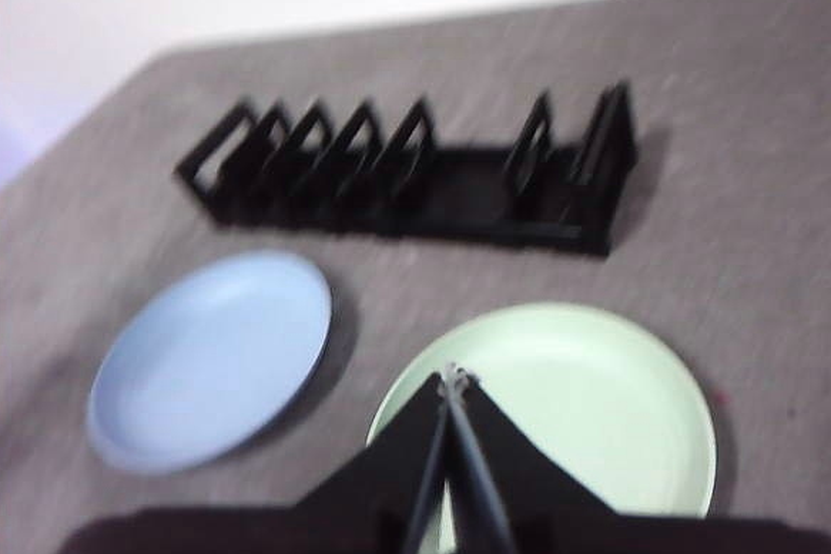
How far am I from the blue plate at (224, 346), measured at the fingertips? approx. 17.3 inches
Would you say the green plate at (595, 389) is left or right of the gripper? right
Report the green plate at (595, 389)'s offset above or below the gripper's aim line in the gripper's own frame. down: 5.9 inches
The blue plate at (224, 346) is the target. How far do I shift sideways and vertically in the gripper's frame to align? left: 7.4 inches / down: 7.2 inches
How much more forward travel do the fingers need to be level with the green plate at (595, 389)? approx. 9.2 inches
